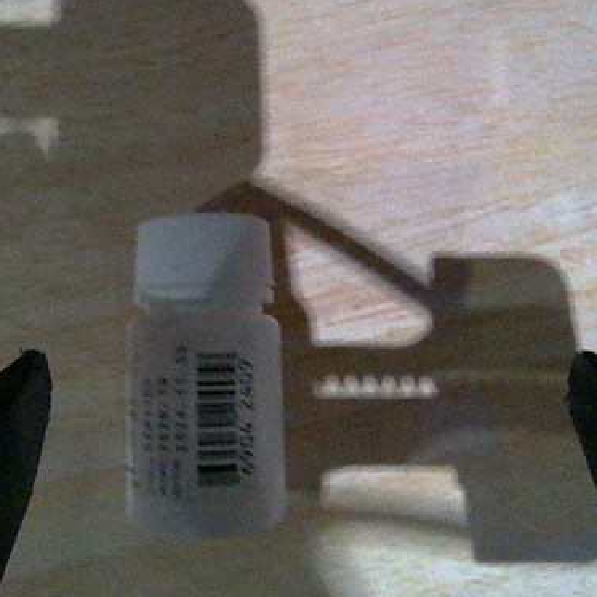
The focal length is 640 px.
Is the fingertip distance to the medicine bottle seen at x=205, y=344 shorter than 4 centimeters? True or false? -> True.
